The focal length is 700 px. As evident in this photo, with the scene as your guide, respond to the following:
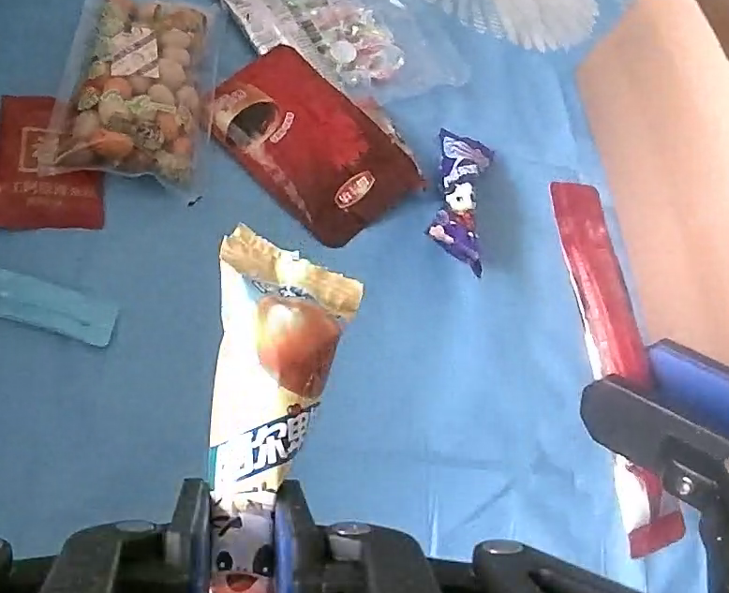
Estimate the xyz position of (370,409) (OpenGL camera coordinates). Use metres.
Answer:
(0.003, -0.055, -0.337)

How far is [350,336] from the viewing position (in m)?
0.350

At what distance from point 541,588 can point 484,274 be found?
325mm

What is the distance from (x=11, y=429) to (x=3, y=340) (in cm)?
4.2

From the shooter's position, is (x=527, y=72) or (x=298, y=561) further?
(x=527, y=72)

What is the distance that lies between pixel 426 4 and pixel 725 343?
32.1 centimetres

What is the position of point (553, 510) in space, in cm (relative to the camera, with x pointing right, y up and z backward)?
(10.4, -11.2, -35.3)

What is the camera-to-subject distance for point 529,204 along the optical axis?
0.447 meters

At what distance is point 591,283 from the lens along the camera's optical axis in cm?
18.6

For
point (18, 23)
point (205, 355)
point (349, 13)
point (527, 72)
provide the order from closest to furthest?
point (205, 355)
point (18, 23)
point (349, 13)
point (527, 72)

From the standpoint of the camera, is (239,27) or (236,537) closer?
(236,537)

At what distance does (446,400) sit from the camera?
1.169ft

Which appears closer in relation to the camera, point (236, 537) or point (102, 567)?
point (102, 567)

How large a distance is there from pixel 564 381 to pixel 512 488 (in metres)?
0.078

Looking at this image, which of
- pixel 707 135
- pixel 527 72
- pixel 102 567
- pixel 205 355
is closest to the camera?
pixel 102 567

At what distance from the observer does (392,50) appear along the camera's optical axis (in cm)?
45.1

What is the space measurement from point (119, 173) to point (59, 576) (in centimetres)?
28.1

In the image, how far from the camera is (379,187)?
0.392m

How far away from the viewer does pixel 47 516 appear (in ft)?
0.827

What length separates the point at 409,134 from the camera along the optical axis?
1.415ft

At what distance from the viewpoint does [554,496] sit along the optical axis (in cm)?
35.6

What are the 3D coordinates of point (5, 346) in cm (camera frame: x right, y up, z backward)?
(-15.7, -2.1, -27.6)

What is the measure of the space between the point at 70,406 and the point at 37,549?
0.211ft
